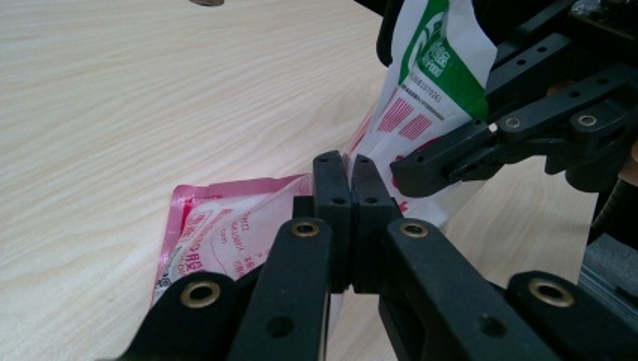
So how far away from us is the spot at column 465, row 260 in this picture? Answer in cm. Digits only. 6.4
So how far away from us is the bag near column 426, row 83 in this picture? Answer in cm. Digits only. 11.8
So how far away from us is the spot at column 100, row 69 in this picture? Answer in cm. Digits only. 29.3
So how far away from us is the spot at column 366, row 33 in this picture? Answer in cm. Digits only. 48.6
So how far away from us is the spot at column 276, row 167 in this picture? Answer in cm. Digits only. 26.7
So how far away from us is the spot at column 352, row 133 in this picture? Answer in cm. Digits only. 31.9
